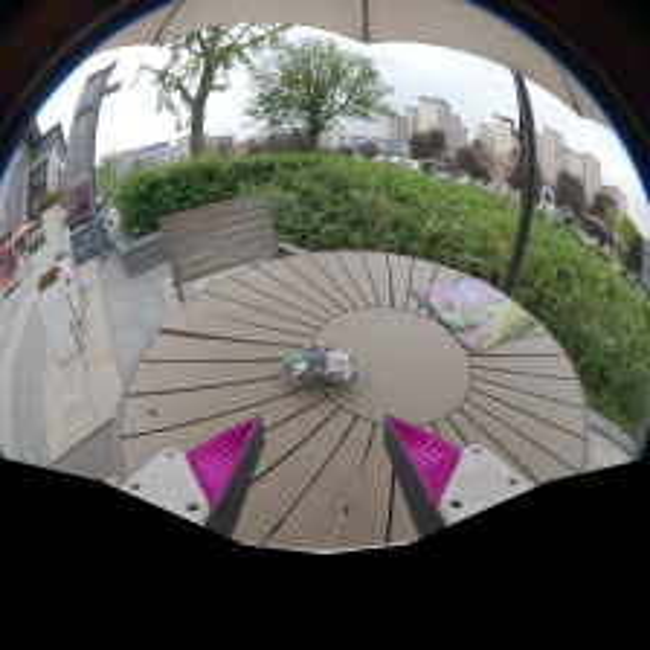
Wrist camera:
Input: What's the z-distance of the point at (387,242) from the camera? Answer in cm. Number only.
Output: 190.1
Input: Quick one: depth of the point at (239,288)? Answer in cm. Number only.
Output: 52.0
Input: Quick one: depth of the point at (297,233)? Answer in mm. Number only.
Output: 2481
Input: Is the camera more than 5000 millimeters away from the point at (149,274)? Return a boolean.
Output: false
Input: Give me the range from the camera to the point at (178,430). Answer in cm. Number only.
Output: 24.9
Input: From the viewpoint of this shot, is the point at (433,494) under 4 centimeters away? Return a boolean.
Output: false
